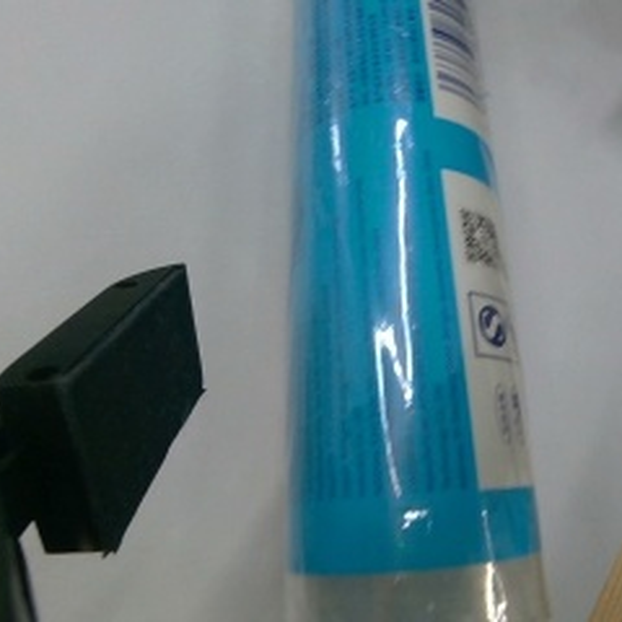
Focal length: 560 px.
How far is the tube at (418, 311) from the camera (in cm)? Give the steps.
Physical span ≈ 5.4 cm
Opposite edges: (291, 311), (511, 311)
Span in pixels = 511 − 291 = 220 px
Depth = focal length × physical span / span in pixels = 560 × 5.4 / 220 = 13.7 cm
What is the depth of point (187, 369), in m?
0.096
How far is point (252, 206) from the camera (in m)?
0.191
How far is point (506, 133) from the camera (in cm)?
21.2
